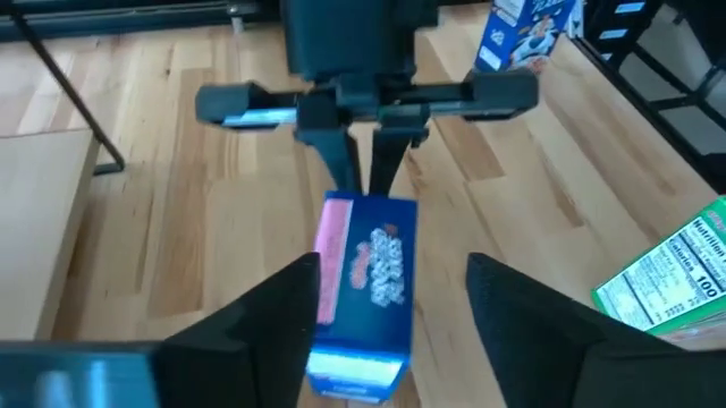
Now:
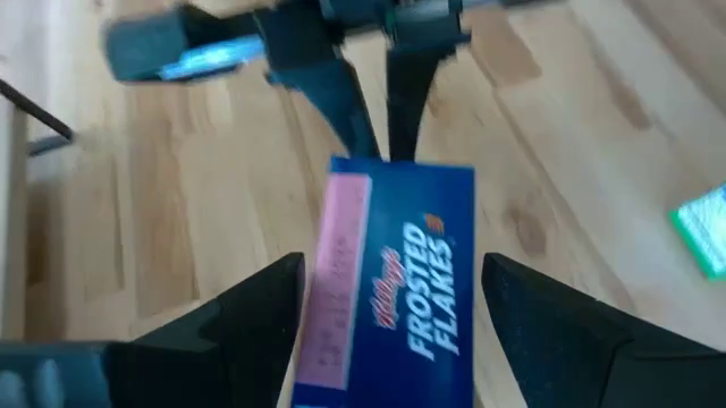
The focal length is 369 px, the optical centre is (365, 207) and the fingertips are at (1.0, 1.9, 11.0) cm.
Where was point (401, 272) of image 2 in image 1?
[368, 257]
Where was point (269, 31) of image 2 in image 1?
[301, 106]
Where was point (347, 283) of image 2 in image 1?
[335, 262]
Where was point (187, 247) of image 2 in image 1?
[200, 267]
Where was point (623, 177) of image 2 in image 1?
[558, 259]
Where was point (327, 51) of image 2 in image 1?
[336, 124]
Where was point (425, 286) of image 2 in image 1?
[383, 265]
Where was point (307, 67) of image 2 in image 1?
[322, 131]
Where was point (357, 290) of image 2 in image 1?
[341, 267]
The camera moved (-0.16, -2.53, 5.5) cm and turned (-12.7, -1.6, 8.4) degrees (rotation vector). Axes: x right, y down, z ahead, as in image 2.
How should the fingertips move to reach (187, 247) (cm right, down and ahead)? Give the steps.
In image 1: (200, 267)
Lens distortion: small
Without the rotation = (200, 267) rotated by (12.7, 1.6, -8.4) degrees = (219, 207)
Shift in y = 207 - 247 = -40 px
Pixels from centre = 207 - 207 = 0 px
Depth = (focal length · move down - pixels from centre · move ahead) / shift = (369 · (-2.53) - 0 · 5.5) / (-40) = (-933.57 - 0) / (-40) = -933.57 / (-40) = 23.3 cm
Right of the camera = (x - centre x) · depth / focal length = (187 - 365) · 23.3 / 369 = -11.2 cm
Down from the camera = (y - centre y) · depth / focal length = (247 - 207) · 23.3 / 369 = 2.5 cm
From the fingertips = (right, down, depth) - fingertips = (-11.2, 2.5, 23.3) - (1.0, 1.9, 11.0) = (-12.2, 0.6, 12.3) cm
Would the fingertips close on that exact spot? no
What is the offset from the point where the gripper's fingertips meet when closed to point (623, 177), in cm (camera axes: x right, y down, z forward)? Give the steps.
In image 1: (558, 259)
Lens distortion: small
Without the rotation = (558, 259) rotated by (12.7, 1.6, -8.4) degrees = (571, 147)
Shift in x = 571 - 623 = -52 px
Pixels from centre = 571 - 365 = 206 px
Depth = (focal length · move right - pixels from centre · move ahead) / shift = (369 · (-0.16) - 206 · 5.5) / (-52) = (-59.04 - 1133) / (-52) = -1192.04 / (-52) = 22.9 cm
Right of the camera ≈ 16.2 cm
Down from the camera ≈ -1.9 cm
From the fingertips = (right, down, depth) - fingertips = (16.2, -1.9, 22.9) - (1.0, 1.9, 11.0) = (15.2, -3.8, 11.9) cm
Would the fingertips close on that exact spot? no
